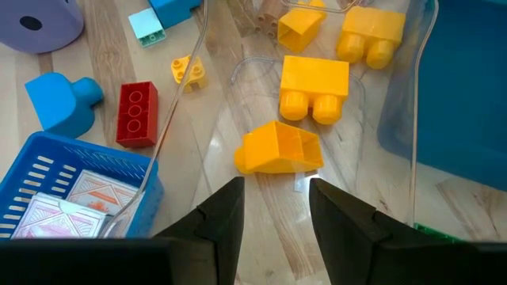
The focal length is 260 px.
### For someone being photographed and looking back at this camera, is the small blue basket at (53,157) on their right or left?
right

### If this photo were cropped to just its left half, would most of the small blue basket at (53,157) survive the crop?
yes

